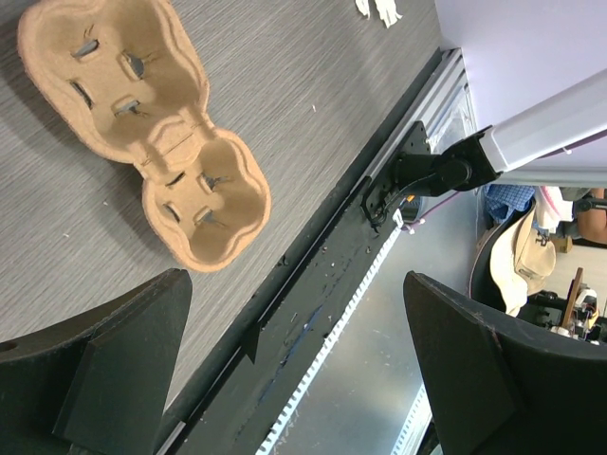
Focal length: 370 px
**Question:** What's the extra depth of pixel (363, 294) beyond the two-cup pulp carrier at (156, 123), in inches? A rough figure will do. Return JSON.
**Answer:** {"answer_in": 11}

**Question:** If I'm looking through this camera, how far away is pixel (45, 62), in inches? A rough figure will do. Return JSON.
**Answer:** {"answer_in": 9}

**Question:** In three-dimensional space, how far apart are pixel (36, 270) and the two-cup pulp carrier at (156, 123), in inches? A rough figure will do. Return JSON.
**Answer:** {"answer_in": 5}

**Question:** I'd like the distance from the camera to pixel (36, 270). [inches] A rough figure will do. Return JSON.
**Answer:** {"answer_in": 10}

**Question:** At what distance from the camera does pixel (133, 297) appear, in inches? A rough figure will do. Return JSON.
**Answer:** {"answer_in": 4}

**Question:** Estimate the distance that separates pixel (545, 47) and pixel (363, 294). [inches] A rough figure will do. Return JSON.
**Answer:** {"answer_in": 20}

**Question:** What depth would a depth sensor at the camera report for pixel (182, 419), in inches? A rough figure will do. Return JSON.
**Answer:** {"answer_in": 14}

